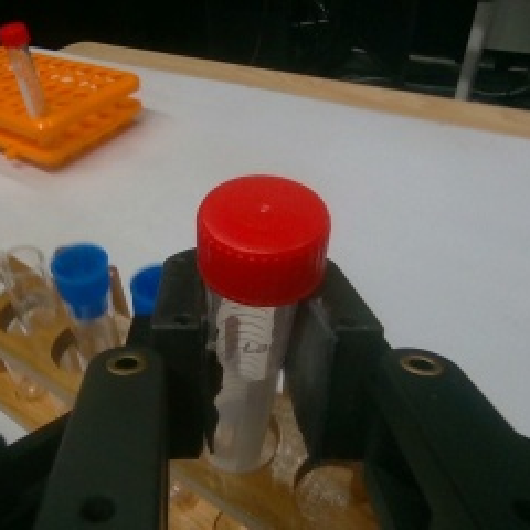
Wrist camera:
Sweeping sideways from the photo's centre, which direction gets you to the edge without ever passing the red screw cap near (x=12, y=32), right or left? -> right
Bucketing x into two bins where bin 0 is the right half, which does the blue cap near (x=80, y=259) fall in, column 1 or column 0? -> column 1
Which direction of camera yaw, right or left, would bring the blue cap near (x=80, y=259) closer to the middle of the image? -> left
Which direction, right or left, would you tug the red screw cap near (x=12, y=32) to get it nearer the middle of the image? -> right
